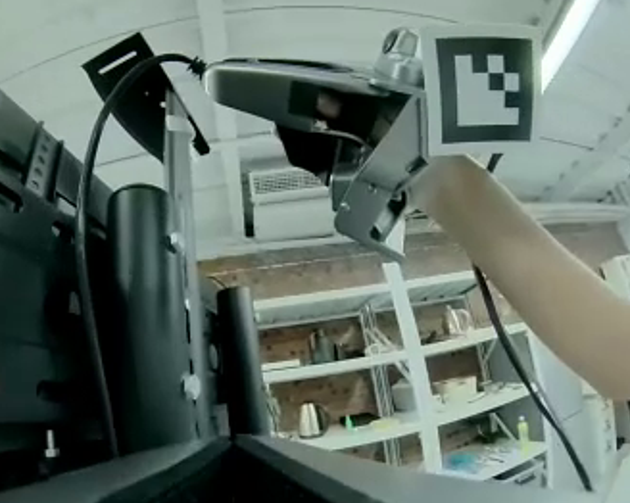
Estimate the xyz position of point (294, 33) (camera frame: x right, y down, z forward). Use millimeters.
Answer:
(-43, -1119, 1367)

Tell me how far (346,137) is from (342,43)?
1696 millimetres

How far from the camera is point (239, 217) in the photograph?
2344 millimetres

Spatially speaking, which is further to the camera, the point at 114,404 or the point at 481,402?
the point at 481,402

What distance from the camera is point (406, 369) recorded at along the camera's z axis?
5.924ft

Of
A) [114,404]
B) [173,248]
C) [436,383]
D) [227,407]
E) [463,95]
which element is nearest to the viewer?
[114,404]

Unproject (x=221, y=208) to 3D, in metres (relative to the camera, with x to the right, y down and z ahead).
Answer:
(-0.766, -0.381, 2.374)

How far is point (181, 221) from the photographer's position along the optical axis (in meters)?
0.315

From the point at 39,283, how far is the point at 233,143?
170.7 centimetres

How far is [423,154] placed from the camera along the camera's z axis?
0.155 meters

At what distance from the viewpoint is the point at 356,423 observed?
178.0cm

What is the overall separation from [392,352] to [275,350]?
951 millimetres

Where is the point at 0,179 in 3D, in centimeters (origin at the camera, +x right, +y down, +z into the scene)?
(-14.6, -4.3, 8.8)

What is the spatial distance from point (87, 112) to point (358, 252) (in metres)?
2.387

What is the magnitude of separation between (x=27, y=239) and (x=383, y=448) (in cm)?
256.1

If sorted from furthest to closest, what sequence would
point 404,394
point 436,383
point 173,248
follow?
point 436,383, point 404,394, point 173,248

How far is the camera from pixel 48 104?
1.120 metres

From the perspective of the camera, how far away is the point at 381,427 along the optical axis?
156.9 centimetres

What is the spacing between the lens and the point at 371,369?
2279mm

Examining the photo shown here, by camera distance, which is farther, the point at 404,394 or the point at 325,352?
the point at 404,394

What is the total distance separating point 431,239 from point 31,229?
10.580 feet

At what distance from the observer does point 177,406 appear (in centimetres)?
12.3
